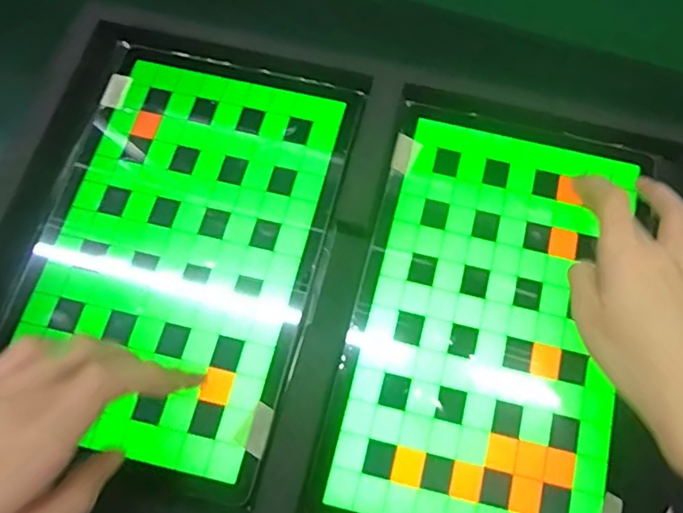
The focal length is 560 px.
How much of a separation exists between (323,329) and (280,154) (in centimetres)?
11.5

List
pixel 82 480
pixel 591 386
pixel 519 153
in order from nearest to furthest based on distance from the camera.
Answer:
pixel 82 480 → pixel 591 386 → pixel 519 153

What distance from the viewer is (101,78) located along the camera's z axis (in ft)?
1.25

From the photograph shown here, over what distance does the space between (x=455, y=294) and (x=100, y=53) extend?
0.28 m

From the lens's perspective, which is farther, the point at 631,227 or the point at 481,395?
the point at 481,395

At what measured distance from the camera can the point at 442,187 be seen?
13.79 inches

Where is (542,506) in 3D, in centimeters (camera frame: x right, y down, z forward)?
(11.0, 13.5, 30.4)

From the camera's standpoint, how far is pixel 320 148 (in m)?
0.36

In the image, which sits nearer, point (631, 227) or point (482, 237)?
point (631, 227)

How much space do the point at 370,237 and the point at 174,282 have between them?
11.9cm

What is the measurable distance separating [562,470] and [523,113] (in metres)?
0.22

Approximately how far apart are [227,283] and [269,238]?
36 mm

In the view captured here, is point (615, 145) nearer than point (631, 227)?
No

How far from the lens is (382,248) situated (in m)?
0.34

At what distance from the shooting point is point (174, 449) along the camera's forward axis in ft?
1.07

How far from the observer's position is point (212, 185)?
0.36 metres

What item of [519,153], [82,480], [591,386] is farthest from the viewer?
[519,153]

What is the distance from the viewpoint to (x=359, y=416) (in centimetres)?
32.3

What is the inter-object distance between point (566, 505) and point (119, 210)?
313 millimetres

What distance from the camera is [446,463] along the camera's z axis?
313mm

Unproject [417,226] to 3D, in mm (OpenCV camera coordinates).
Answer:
(48, -19, 345)

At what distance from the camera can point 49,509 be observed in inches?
9.54

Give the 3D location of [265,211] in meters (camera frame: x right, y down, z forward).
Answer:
(-0.046, -0.028, 0.353)
